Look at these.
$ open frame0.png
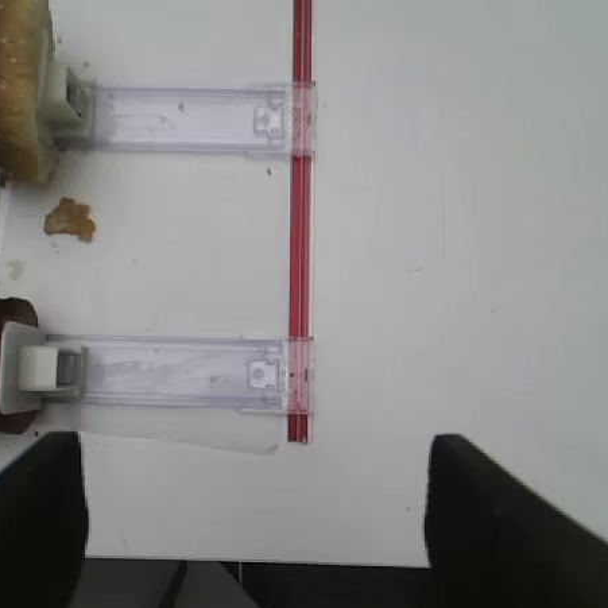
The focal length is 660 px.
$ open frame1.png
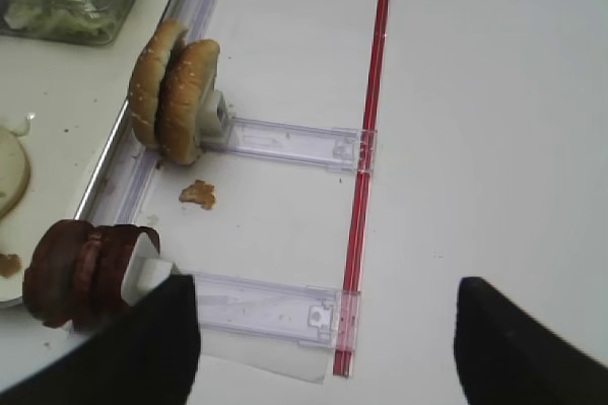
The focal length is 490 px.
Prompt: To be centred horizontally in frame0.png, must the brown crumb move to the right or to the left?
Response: right

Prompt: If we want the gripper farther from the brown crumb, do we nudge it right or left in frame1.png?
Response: right

